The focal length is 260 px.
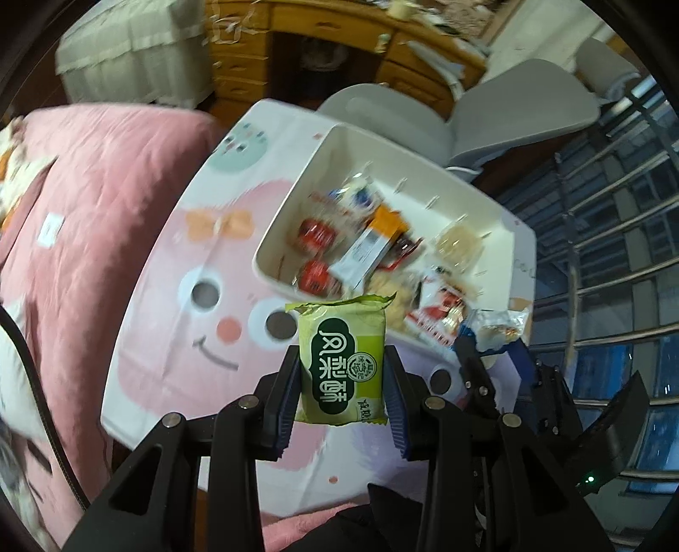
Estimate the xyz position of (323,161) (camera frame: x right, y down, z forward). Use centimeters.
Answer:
(-2.0, -18.0, 34.1)

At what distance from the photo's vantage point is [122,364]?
263mm

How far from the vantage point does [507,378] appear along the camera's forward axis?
1.198ft

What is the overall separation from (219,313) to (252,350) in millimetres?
64

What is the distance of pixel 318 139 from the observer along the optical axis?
396mm

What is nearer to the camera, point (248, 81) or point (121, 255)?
point (121, 255)

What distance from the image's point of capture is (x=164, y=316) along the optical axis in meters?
0.293

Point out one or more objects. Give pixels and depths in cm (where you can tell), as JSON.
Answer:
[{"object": "white bin", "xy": [323, 178], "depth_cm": 36.9}, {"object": "pink bed", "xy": [85, 178]}, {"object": "green snack packet", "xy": [342, 361], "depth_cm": 10.2}]

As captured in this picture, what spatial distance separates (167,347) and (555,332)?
85.83 inches

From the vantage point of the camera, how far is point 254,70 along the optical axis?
848 millimetres

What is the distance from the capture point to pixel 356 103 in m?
0.402

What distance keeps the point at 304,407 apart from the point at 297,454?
24.9cm

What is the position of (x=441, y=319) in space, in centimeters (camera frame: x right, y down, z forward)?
(10.9, 3.3, 25.9)

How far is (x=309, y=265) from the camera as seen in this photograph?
0.314 m

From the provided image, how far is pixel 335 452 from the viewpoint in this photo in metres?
0.295

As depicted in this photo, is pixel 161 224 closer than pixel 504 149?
No

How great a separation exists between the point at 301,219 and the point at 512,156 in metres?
0.756

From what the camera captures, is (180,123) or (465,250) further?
(180,123)
